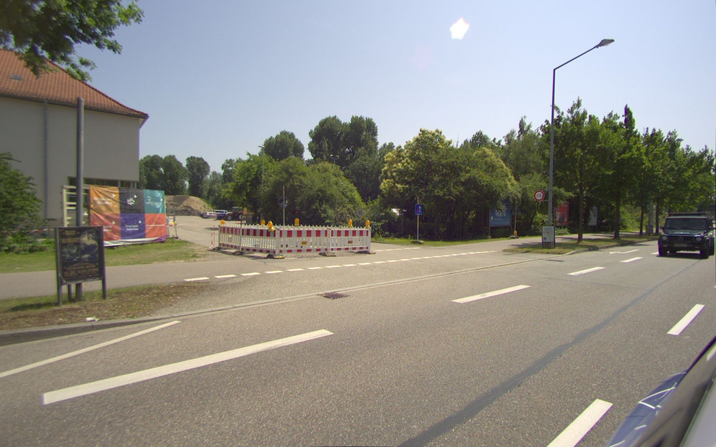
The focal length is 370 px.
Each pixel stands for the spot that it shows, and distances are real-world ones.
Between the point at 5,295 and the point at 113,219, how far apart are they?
10160 millimetres

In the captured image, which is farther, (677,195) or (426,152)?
(677,195)

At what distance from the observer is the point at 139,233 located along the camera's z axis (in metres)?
17.4

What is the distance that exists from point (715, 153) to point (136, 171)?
183ft

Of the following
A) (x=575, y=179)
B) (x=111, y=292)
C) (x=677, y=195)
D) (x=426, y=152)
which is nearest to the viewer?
(x=111, y=292)

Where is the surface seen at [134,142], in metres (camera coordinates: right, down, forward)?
(-15.52, -5.22, 26.20)

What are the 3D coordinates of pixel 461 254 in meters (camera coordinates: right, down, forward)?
(4.65, 1.48, 15.94)

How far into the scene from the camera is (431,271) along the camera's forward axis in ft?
35.6

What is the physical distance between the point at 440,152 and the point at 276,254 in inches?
723

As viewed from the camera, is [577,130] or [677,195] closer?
[577,130]

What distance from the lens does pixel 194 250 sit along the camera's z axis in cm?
1563

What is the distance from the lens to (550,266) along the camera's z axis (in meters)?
12.2

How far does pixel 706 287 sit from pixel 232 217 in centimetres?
7027

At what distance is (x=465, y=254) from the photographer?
15.9 metres

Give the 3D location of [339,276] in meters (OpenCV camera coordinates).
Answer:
(-0.36, 1.43, 9.53)

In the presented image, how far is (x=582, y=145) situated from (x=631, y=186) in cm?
1106

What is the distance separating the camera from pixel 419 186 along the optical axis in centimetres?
2856

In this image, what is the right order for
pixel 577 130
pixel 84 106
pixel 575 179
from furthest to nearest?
pixel 575 179
pixel 577 130
pixel 84 106

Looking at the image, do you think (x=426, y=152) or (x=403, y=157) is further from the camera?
(x=403, y=157)

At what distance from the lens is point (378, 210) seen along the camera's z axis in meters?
29.5

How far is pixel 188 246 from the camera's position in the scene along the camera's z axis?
706 inches

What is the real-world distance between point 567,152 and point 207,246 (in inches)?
877

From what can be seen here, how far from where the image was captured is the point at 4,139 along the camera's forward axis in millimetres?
22268
